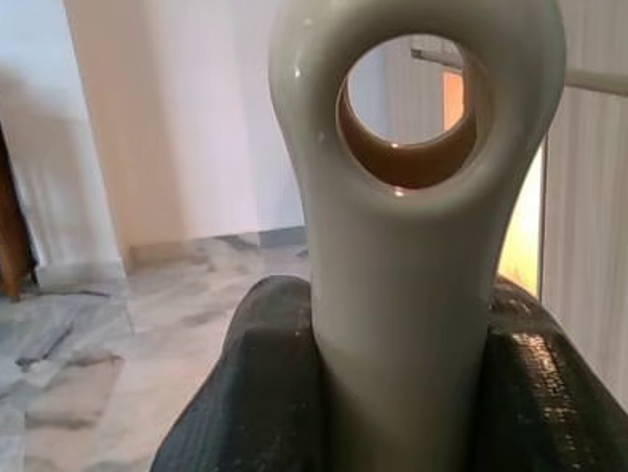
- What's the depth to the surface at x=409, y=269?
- The distance from the camera to the surface at x=409, y=269 is 2.5 inches.
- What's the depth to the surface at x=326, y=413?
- The distance from the camera to the surface at x=326, y=413 is 2.7 inches.
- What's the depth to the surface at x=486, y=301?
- The distance from the camera to the surface at x=486, y=301 is 2.7 inches.
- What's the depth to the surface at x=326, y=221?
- The distance from the camera to the surface at x=326, y=221 is 2.8 inches.
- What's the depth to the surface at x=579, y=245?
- The distance from the camera to the surface at x=579, y=245 is 36.0 inches.
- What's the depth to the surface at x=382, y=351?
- The distance from the camera to the surface at x=382, y=351 is 2.6 inches.
